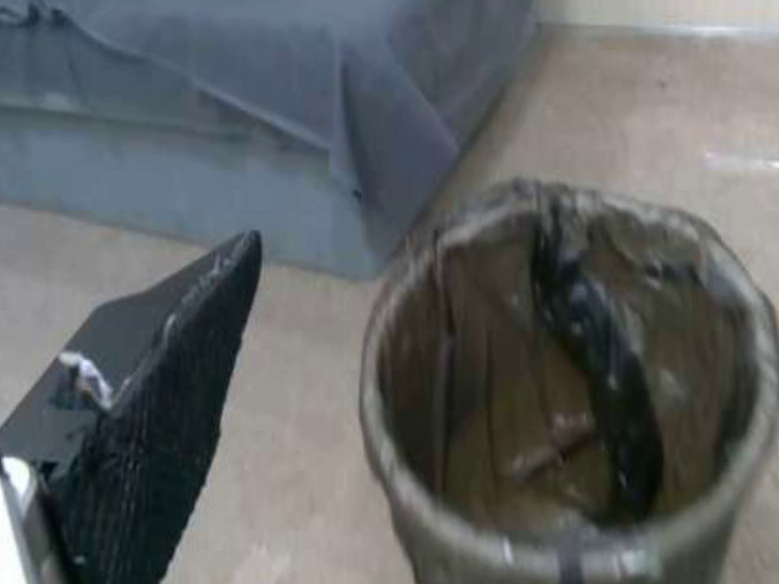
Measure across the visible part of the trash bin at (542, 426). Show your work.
True size ≈ 21.2 cm
Edges: (360, 393), (759, 467)
Apparent size = √((759 − 360)² + (467 − 393)²) = 406 px
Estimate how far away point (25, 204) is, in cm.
115.1
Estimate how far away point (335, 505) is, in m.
0.635
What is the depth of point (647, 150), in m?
0.993
